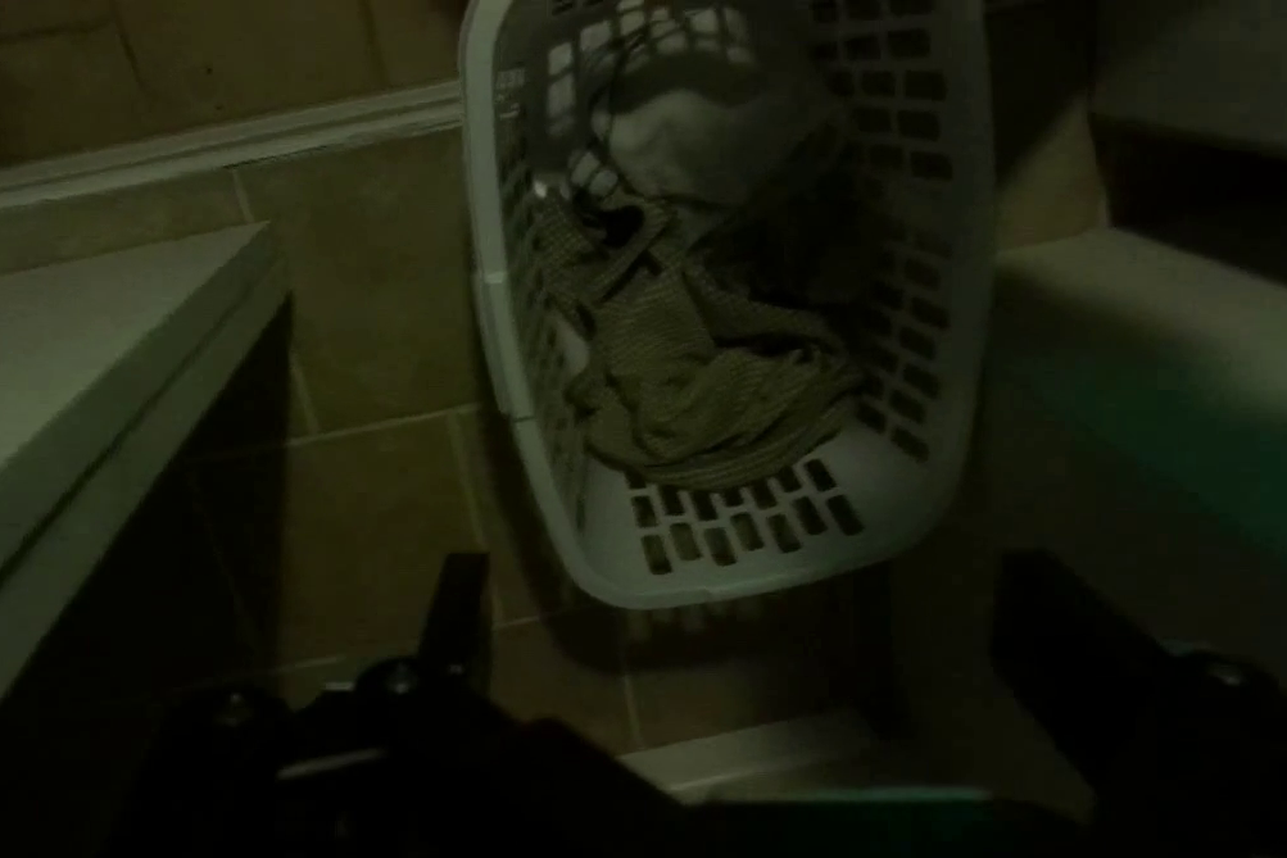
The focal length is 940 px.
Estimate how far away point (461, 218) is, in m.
0.990
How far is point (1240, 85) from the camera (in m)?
0.841
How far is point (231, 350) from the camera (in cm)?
74.6
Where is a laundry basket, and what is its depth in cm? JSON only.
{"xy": [661, 546], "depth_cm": 99.4}
